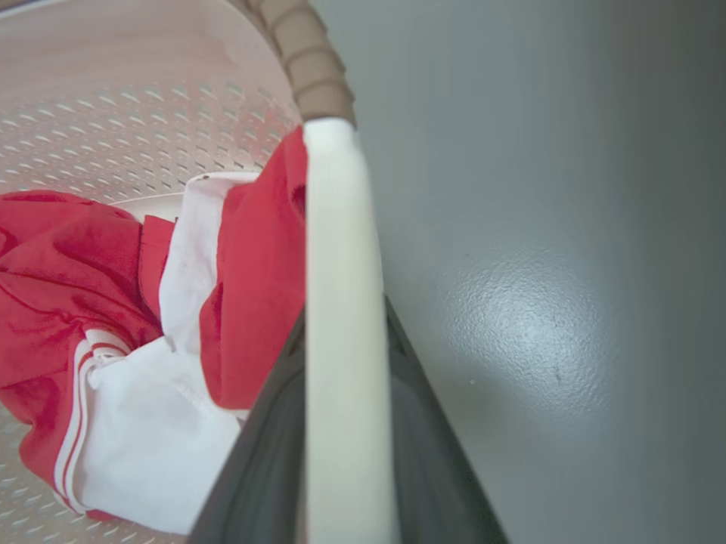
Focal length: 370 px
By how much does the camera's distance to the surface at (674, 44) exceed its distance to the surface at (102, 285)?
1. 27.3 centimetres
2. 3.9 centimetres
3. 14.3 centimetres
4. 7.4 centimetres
4.
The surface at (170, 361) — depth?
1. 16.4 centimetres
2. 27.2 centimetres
1.
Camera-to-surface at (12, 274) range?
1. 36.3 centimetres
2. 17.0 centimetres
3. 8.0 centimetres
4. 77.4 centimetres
2.
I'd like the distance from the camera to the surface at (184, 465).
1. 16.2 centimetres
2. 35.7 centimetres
1.
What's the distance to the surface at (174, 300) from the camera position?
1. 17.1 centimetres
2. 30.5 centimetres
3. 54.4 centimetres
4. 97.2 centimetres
1.
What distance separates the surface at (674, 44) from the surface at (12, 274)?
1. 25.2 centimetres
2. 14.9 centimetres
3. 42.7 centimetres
3.
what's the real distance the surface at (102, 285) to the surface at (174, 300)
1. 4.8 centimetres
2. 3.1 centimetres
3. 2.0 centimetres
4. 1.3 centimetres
1.
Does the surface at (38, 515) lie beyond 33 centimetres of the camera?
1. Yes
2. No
2.
